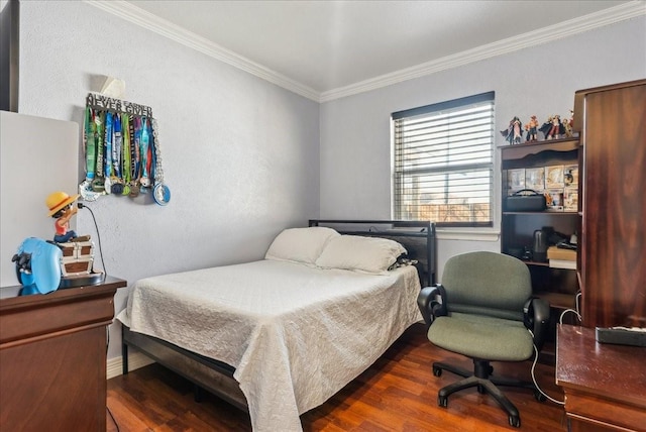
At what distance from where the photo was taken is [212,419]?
5.98ft

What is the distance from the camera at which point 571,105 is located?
2.48 meters

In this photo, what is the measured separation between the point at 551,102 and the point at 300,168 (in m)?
2.34

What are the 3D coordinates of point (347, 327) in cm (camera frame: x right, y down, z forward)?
(15, 66, 199)

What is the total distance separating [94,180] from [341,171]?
93.1 inches

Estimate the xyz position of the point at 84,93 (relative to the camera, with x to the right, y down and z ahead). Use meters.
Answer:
(-1.53, -0.79, 2.15)

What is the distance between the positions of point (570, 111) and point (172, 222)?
123 inches

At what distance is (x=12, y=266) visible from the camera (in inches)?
36.2

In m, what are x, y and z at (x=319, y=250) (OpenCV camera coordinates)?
(-0.03, 0.32, 3.12)

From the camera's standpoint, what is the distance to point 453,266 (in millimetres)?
2396

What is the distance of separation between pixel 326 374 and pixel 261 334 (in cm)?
49

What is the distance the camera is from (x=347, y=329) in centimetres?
198

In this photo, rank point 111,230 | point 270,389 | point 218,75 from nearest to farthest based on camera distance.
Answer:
point 270,389, point 111,230, point 218,75

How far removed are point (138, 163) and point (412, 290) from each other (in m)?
2.29

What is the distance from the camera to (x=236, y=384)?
1.61m

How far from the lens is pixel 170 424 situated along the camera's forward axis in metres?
1.78

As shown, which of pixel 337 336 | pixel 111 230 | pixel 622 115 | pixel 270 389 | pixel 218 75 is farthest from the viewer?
pixel 218 75

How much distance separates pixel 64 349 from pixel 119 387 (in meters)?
1.71

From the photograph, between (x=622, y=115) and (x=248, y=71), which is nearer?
(x=622, y=115)

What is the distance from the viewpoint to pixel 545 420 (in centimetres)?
178

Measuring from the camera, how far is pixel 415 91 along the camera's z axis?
10.7 feet

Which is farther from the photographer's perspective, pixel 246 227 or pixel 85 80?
pixel 246 227

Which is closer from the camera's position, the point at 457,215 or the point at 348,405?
the point at 348,405
